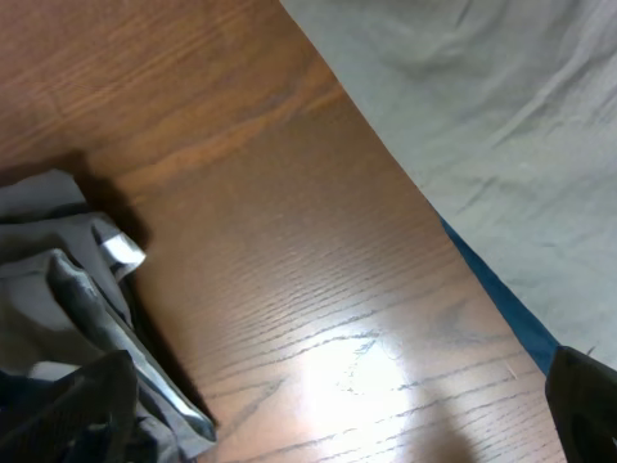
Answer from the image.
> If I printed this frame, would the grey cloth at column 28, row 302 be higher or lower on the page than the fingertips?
Higher.
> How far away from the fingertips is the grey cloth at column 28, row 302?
About 33.0 cm.
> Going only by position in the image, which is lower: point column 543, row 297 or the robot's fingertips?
The robot's fingertips.
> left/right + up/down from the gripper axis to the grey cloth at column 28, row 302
24.1 cm to the left, 11.4 cm down.
